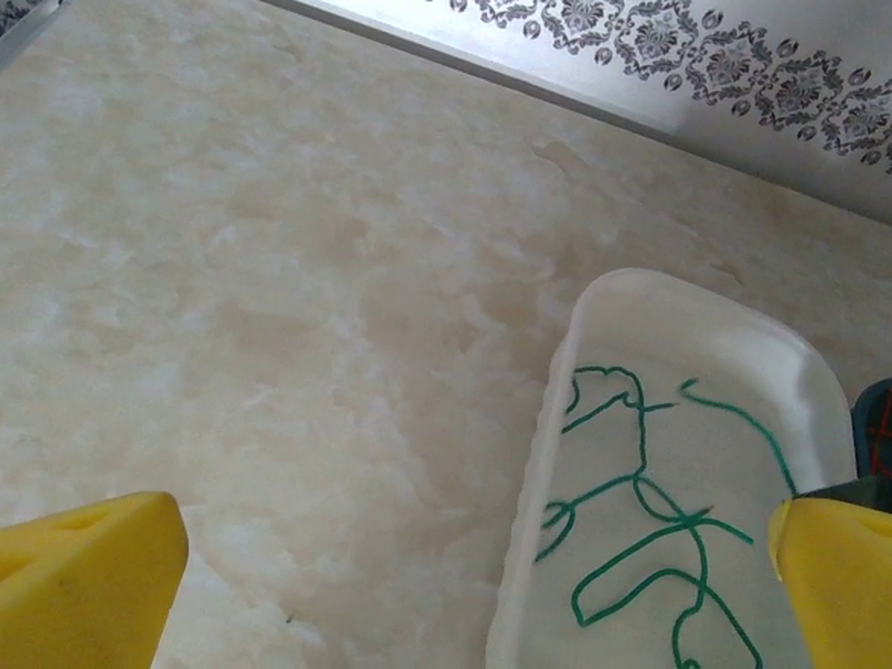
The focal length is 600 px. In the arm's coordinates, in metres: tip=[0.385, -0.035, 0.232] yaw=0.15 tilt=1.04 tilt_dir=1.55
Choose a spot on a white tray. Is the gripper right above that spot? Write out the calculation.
White tray: at (650, 323)
Spot straight below the gripper: (344, 626)
Gap right in the image ≈ 0.155 m
Gap up in the image ≈ 0.162 m
Image right, in the arm's axes = (cos(yaw), sin(yaw)) = (cos(0.15), sin(0.15)) = (0.989, 0.149)
Image up, in the arm's axes = (-sin(yaw), cos(yaw)) = (-0.149, 0.989)
Move = gap right * image right + gap up * image up = 0.155 * (0.989, 0.149) + 0.162 * (-0.149, 0.989) = (0.129, 0.183) m
Target = tip + move = (0.385, -0.035) + (0.129, 0.183) = (0.514, 0.148) m
Length of the move = sqrt(0.129^2 + 0.183^2) = 0.224 m
Lined up (within 0.02 m)? 0.224 >= 0.02, so no
